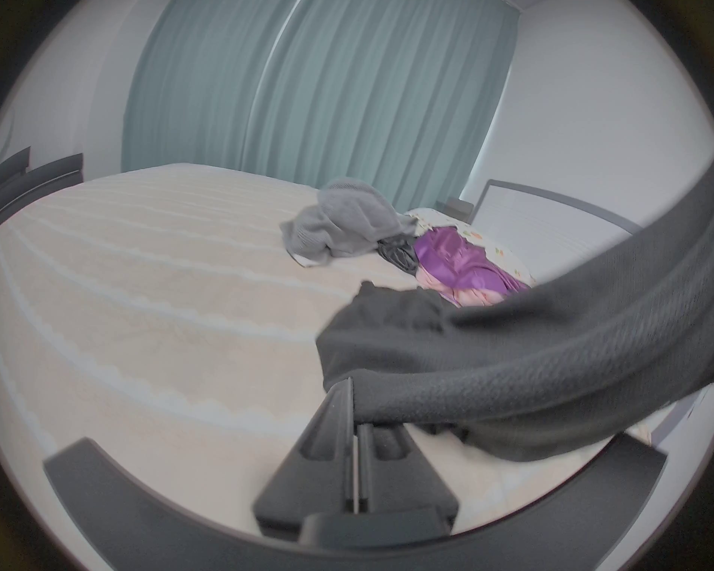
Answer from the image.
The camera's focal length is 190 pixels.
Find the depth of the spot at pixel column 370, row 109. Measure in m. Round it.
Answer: around 1.04 m
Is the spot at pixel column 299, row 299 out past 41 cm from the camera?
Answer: nope
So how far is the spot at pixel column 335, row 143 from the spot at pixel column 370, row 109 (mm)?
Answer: around 345 mm
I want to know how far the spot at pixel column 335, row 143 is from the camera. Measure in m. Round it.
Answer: around 1.16 m
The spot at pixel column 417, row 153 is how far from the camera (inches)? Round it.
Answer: around 49 in
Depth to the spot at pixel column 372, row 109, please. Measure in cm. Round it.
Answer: around 104 cm
